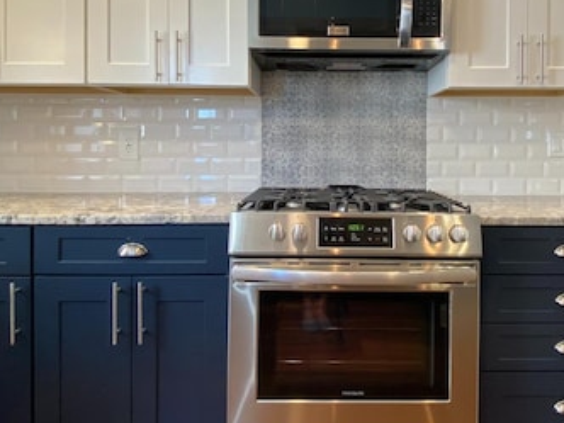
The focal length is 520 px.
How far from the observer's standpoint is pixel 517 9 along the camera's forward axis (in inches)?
77.1

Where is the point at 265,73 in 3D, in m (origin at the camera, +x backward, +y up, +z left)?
(-2.38, 0.64, 0.07)

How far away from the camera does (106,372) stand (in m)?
1.86

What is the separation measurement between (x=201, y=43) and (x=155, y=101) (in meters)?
0.48

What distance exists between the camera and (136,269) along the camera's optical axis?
1.81 metres

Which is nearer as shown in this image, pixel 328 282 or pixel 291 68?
pixel 328 282

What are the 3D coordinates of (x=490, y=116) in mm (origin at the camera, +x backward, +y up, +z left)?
(-2366, 451, -986)

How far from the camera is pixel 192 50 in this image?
6.73 ft

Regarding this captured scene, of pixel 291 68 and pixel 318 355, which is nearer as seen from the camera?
pixel 318 355

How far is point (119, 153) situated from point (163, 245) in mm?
838

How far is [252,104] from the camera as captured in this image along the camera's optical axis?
240 cm

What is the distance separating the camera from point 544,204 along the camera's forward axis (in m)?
2.03

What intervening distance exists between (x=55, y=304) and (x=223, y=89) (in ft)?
3.28

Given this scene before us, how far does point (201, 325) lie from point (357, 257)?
57 centimetres

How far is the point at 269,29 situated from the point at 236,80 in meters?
0.24

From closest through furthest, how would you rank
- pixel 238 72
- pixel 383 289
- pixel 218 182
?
pixel 383 289
pixel 238 72
pixel 218 182

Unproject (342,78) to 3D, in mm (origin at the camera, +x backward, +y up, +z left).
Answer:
(-2359, 618, -283)

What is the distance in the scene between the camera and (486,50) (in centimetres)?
199

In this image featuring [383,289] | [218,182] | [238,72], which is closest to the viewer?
[383,289]

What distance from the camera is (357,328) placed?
1.75 meters

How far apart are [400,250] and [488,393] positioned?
1.96ft

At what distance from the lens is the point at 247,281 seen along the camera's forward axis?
5.65 feet
